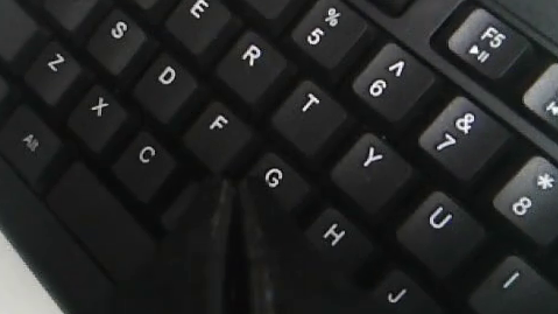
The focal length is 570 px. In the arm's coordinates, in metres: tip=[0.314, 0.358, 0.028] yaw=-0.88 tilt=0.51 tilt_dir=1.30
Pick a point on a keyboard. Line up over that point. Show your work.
Keyboard: at (164, 12)
Where the gripper would land: (259, 231)
Gap right in the picture ~ -0.028 m
Gap up in the picture ~ 0.056 m
Picture right, in the arm's axes = (cos(yaw), sin(yaw)) = (cos(-0.88), sin(-0.88)) = (0.637, -0.771)
Picture up, in the arm's axes = (-sin(yaw), cos(yaw)) = (0.771, 0.637)
Move = gap right * picture right + gap up * picture up = -0.028 * (0.637, -0.771) + 0.056 * (0.771, 0.637) = (0.025, 0.057) m
Target = tip + move = (0.314, 0.358) + (0.025, 0.057) = (0.339, 0.415) m
Length of the move = sqrt(0.025**2 + 0.057**2) = 0.062 m
Lined up before the move (within 0.02 m)? 0.062 >= 0.02, so no
